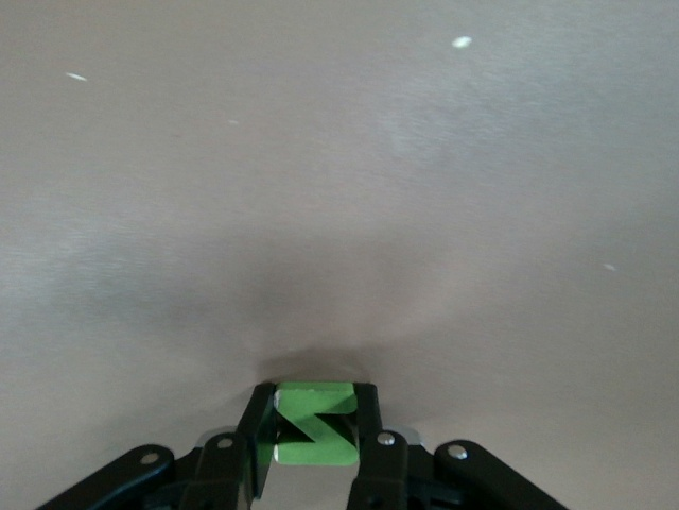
Prompt: How far away from the viewer does the chunky green Z-shaped letter located at column 313, row 426 sit, in millimeters? Answer in JSON.
Response: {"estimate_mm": 149}

Prompt: How far away does the spot at pixel column 590, row 318 sit from the point where this was shot, in millimeters? Answer in JSON.
Response: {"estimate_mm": 155}

Prompt: Let me check the distance from the spot at pixel column 97, row 166 to the chunky green Z-shaped letter located at column 313, row 426. (in millimeters) Answer in JSON.
Response: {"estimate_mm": 122}

Prompt: Where along the depth axis is the spot at pixel column 307, row 401, counting from the camera, in millimeters? Answer in JSON.
Response: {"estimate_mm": 150}

Prompt: The spot at pixel column 595, row 45 — depth, in millimeters? Answer in JSON.
Response: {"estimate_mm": 143}

Prompt: What is the depth value of the spot at pixel column 214, row 389, in millimeters? Answer in JSON.
Response: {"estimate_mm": 157}

